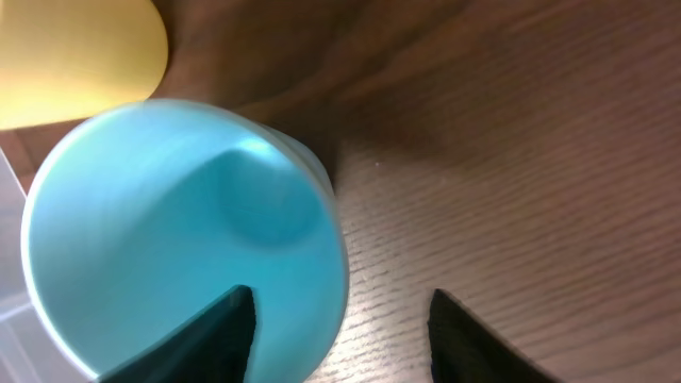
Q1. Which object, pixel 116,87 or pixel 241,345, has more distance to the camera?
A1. pixel 116,87

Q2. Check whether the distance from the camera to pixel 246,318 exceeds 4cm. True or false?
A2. True

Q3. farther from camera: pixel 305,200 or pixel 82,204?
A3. pixel 305,200

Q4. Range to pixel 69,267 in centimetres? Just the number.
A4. 8.8

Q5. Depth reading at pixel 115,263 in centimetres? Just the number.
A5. 10.1

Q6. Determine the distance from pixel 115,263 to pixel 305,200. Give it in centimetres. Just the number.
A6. 7.8

